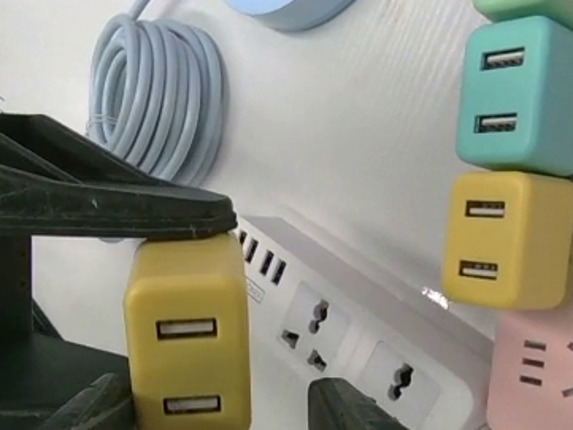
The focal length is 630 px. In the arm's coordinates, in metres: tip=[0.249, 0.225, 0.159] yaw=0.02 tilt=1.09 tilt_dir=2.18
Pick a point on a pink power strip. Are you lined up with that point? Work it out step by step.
Pink power strip: pixel (567, 364)
Spot straight below the gripper: (223, 380)
Offset right in the image ≈ 0.036 m
Offset up in the image ≈ -0.004 m
Image right, in the arm's axes = (cos(yaw), sin(yaw)) = (cos(0.02), sin(0.02)) = (1.000, 0.020)
Image up, in the arm's axes = (-sin(yaw), cos(yaw)) = (-0.020, 1.000)
Move = offset right × image right + offset up × image up = 0.036 × (1.000, 0.020) + (-0.004) × (-0.020, 1.000) = (0.036, -0.003) m
Target = tip + move = (0.249, 0.225) + (0.036, -0.003) = (0.285, 0.222) m
Length of the move = √(0.036² + (-0.003)²) = 0.036 m
Lined up (within 0.02 m)? 0.036 ≥ 0.02, so no
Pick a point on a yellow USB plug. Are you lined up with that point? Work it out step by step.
Yellow USB plug: pixel (186, 303)
Spot straight below the gripper: (223, 380)
Offset right in the image ≈ 0.013 m (as if seen from straight overhead; perspective puts the point's pixel left of the landing spot)
Offset up in the image ≈ 0.020 m
Image right, in the arm's axes = (cos(yaw), sin(yaw)) = (cos(0.02), sin(0.02)) = (1.000, 0.020)
Image up, in the arm's axes = (-sin(yaw), cos(yaw)) = (-0.020, 1.000)
Move = offset right × image right + offset up × image up = 0.013 × (1.000, 0.020) + 0.020 × (-0.020, 1.000) = (0.013, 0.020) m
Target = tip + move = (0.249, 0.225) + (0.013, 0.020) = (0.262, 0.245) m
Length of the move = √(0.013² + 0.020²) = 0.024 m
Lined up (within 0.02 m)? 0.024 ≥ 0.02, so no
